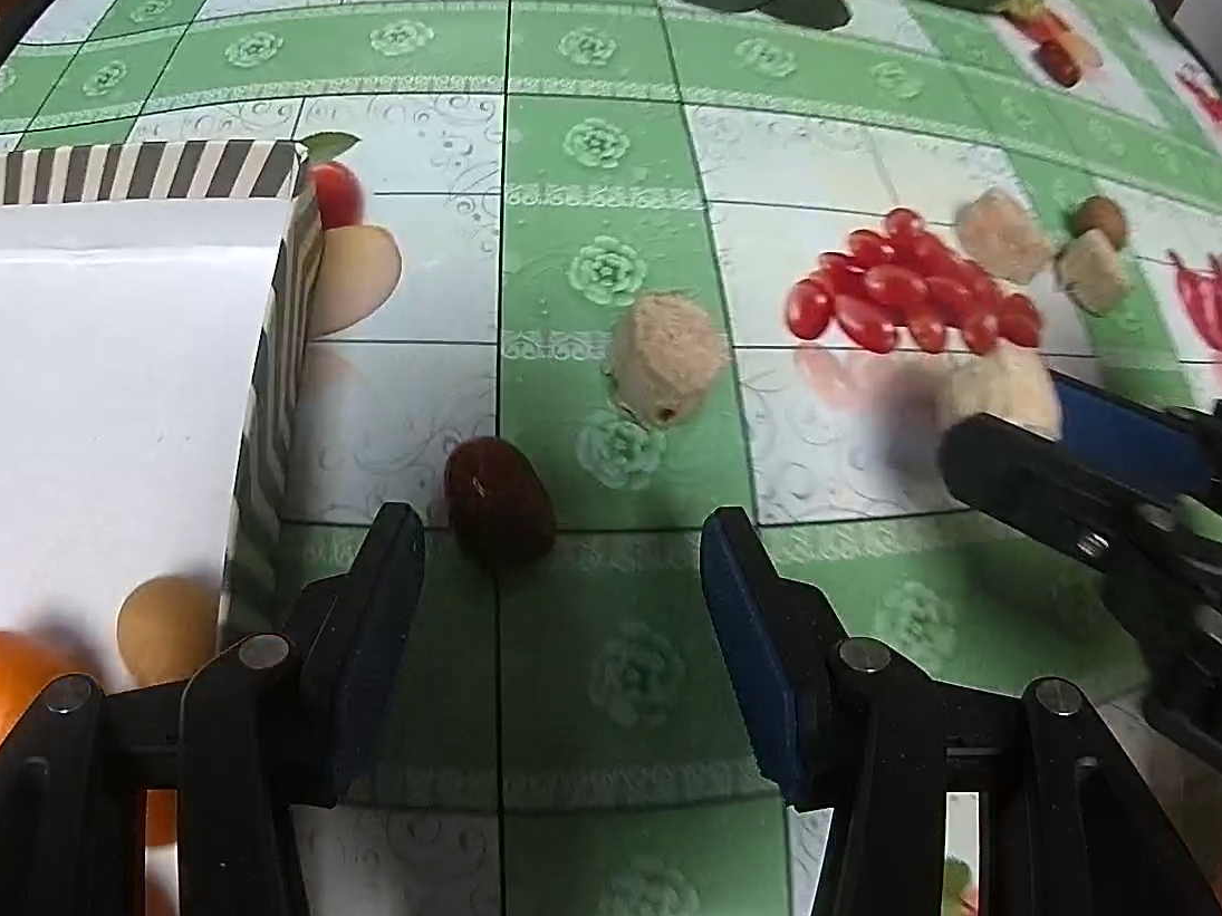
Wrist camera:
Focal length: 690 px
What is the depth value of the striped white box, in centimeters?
around 13.9 cm
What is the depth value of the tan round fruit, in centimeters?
around 10.6 cm
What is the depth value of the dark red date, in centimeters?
around 13.3 cm
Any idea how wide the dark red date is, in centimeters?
around 2.1 cm
